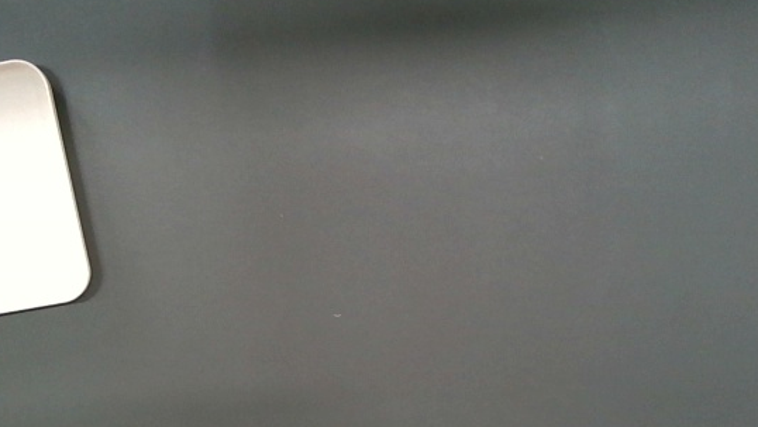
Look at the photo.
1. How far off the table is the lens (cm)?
The camera is at 61 centimetres.
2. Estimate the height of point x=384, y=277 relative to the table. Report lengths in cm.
It's 0 centimetres up.
